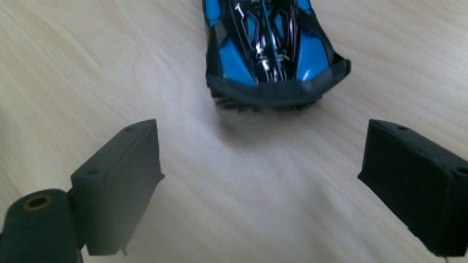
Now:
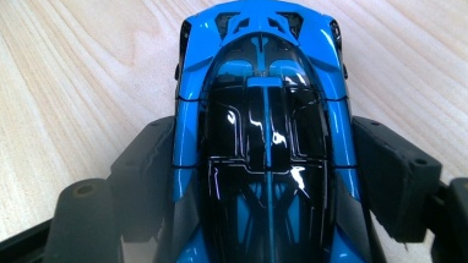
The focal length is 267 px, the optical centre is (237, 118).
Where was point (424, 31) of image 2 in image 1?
out of view
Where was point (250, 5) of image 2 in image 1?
out of view
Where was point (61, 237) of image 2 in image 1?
on the gripper
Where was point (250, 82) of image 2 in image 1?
out of view
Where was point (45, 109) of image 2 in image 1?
out of view
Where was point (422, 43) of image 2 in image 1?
out of view
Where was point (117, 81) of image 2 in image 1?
out of view
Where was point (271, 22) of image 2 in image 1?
out of view
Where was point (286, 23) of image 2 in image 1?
out of view
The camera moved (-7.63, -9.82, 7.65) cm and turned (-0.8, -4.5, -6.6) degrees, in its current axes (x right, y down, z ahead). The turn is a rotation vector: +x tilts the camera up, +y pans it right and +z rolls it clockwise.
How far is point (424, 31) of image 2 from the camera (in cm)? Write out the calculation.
In image 1: out of view, so can't triangulate
Depth by eye ≈ 13.6 cm
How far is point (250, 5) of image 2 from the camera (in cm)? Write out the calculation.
In image 1: out of view, so can't triangulate
Depth by eye ≈ 9.2 cm
